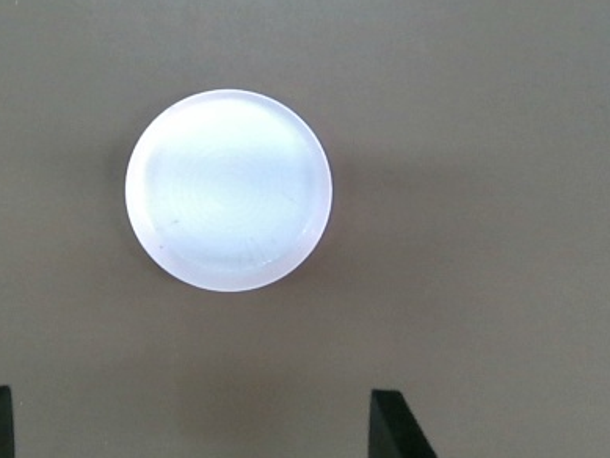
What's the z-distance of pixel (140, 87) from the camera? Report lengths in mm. 526mm
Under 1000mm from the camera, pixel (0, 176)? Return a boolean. true
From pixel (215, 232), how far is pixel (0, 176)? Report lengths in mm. 207mm
